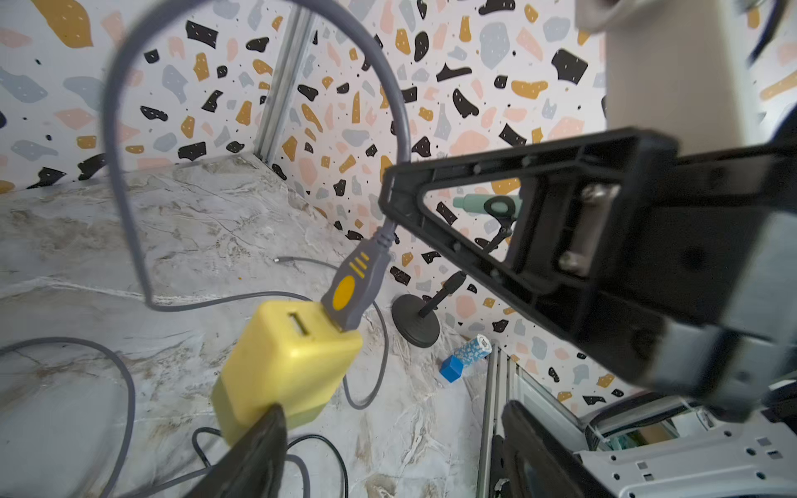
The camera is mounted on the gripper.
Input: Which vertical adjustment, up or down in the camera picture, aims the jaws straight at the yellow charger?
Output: up
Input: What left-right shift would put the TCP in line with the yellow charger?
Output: 3.0 centimeters to the left
